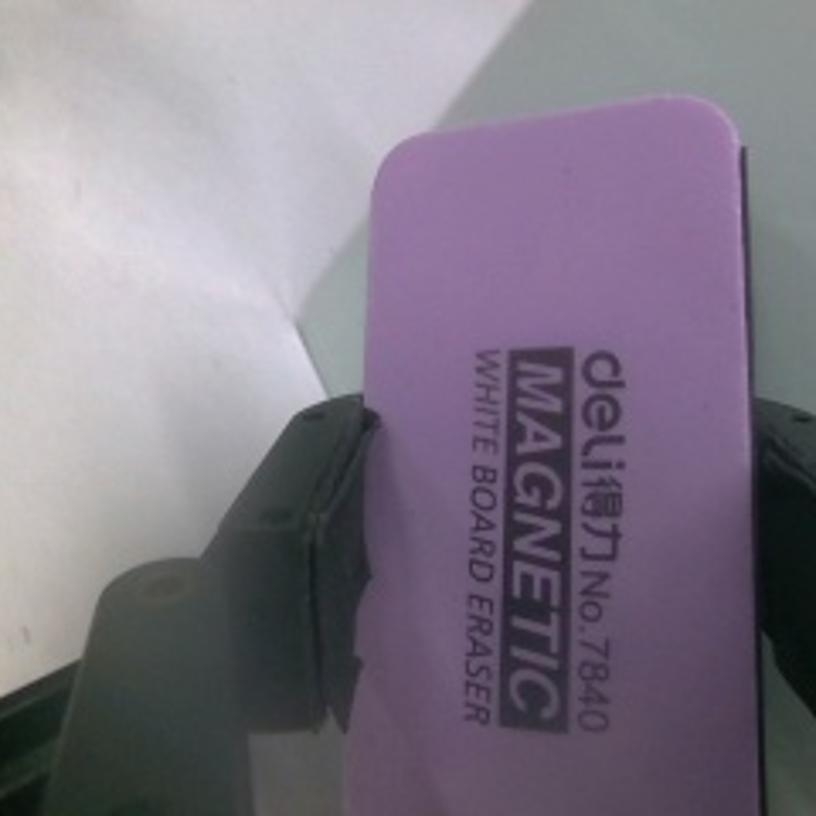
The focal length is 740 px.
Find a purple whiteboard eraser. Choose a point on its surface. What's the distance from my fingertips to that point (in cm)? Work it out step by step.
Where the fingertips would meet: at (540, 450), depth: about 11.2 cm
Purple whiteboard eraser: at (555, 702), depth: about 7.5 cm
Ahead = object depth - fingertip depth = 7.5 - 11.2 = -3.7 cm
Right of the fingertips: about -0.1 cm
Down from the fingertips: about 2.4 cm
Straight-line distance = sqrt(ahead^2 + right^2 + down^2) = sqrt((-3.7)^2 + (-0.1)^2 + 2.4^2) = 4.4 cm
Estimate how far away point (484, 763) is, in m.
0.077
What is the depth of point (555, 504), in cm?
7.9
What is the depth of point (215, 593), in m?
0.063
